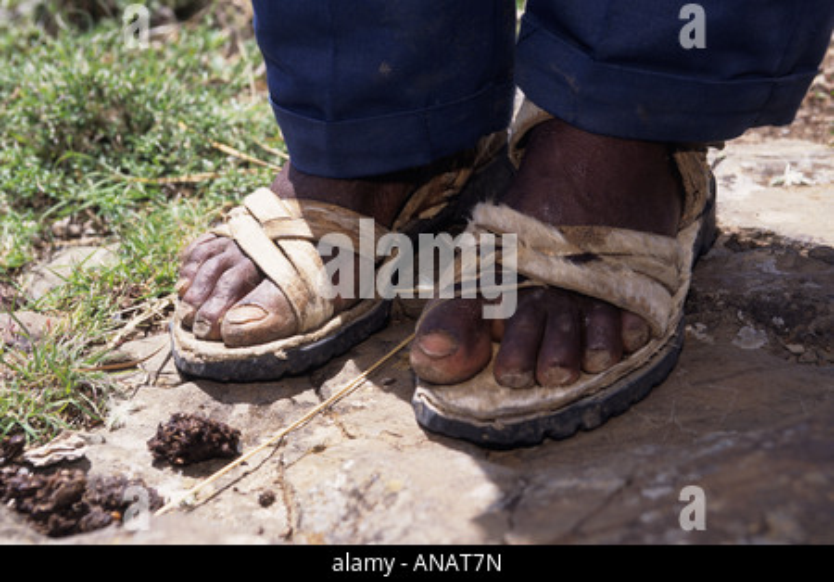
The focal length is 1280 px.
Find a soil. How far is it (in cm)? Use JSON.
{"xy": [193, 440], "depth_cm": 56.2}
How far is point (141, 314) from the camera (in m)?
0.699
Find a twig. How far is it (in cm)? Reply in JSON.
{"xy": [286, 430], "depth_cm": 58.4}
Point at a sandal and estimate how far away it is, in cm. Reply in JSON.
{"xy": [595, 277], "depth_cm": 56.4}
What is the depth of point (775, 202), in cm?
74.5
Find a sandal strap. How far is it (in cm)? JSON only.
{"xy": [595, 262], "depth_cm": 57.0}
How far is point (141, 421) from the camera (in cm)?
60.2
